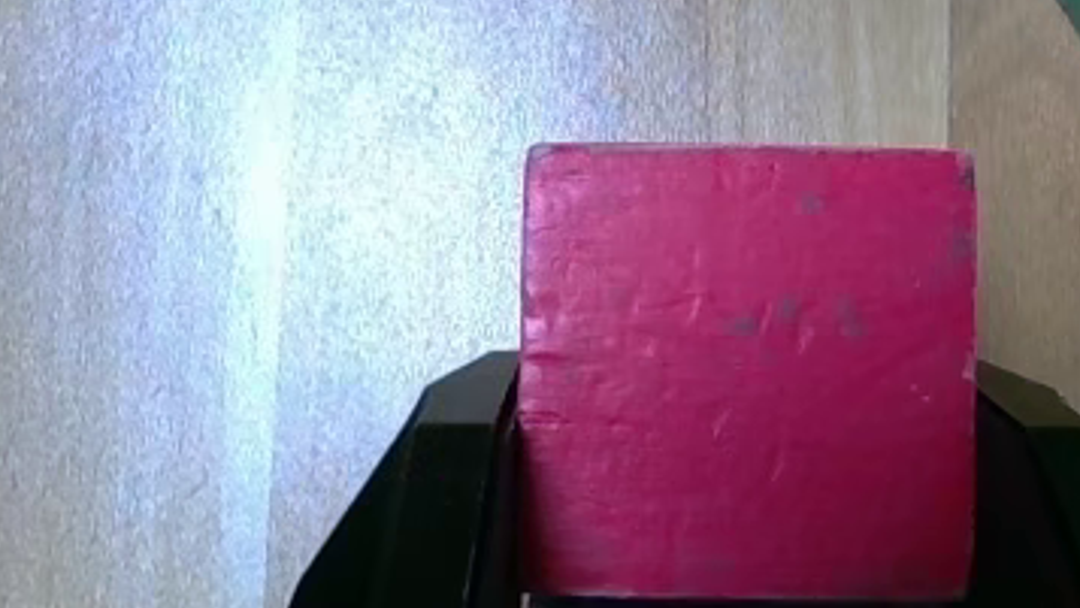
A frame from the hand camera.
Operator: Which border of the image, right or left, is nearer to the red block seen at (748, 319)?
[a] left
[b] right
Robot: b
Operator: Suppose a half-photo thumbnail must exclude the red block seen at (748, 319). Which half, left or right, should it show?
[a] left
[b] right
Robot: a
